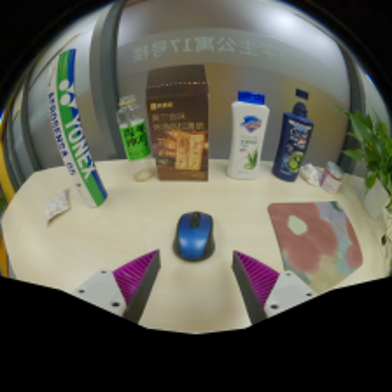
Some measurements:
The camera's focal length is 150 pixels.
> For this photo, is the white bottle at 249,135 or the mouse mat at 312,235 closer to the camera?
the mouse mat
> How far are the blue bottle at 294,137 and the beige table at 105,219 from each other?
approximately 44.6 cm
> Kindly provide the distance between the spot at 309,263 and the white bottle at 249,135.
approximately 26.8 cm
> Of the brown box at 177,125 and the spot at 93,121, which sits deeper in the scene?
the spot at 93,121
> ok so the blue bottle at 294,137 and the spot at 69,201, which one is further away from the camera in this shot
the spot at 69,201
